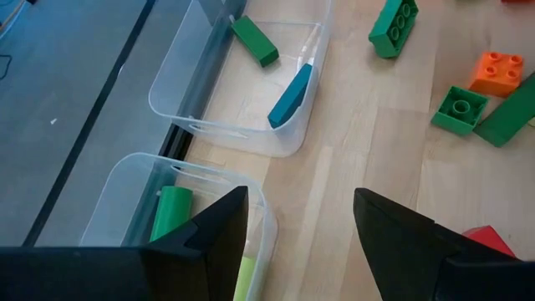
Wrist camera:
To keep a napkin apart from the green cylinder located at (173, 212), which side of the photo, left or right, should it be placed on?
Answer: Right.
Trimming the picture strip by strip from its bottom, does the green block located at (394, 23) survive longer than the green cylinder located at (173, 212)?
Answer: Yes.
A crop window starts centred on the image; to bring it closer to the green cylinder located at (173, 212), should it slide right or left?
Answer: Left.
